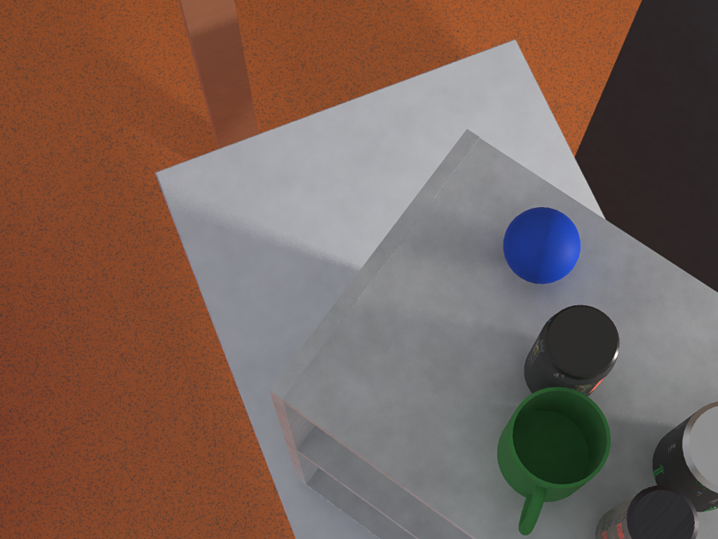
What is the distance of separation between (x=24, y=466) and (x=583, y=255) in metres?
1.632

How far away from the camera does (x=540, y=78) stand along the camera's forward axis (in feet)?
8.833

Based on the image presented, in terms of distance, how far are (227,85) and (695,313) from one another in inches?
50.67

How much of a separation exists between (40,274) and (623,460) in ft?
5.759

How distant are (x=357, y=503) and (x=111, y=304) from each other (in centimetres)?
112.5

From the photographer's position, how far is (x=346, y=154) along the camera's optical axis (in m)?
1.720

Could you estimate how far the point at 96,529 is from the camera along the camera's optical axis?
2.390 meters

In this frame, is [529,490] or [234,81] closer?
[529,490]

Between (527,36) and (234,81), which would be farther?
(527,36)

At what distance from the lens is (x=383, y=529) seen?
1544 mm

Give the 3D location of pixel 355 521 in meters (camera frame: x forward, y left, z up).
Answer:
(1.560, 0.004, -0.322)

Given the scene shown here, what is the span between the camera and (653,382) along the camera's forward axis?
3.503 ft

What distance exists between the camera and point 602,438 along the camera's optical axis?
3.226 feet

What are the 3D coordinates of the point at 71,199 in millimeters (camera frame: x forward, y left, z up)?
(2602, 613, 149)

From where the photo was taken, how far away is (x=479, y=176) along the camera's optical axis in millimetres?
1127

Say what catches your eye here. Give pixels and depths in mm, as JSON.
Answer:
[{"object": "ball", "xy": [541, 245], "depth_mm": 1037}, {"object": "jar", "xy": [573, 351], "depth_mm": 956}]

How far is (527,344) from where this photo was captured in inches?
42.43

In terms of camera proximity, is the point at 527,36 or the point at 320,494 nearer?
the point at 320,494
